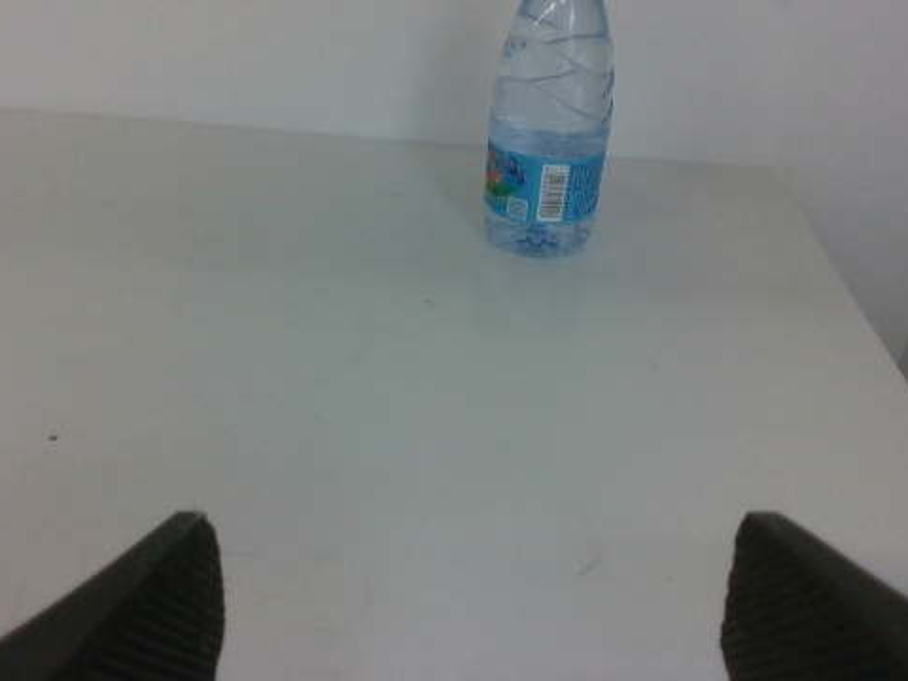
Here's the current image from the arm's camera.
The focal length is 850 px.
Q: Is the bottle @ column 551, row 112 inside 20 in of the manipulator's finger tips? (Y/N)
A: Y
